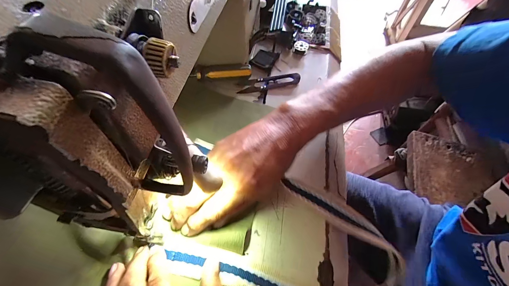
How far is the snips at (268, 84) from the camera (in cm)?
38.3
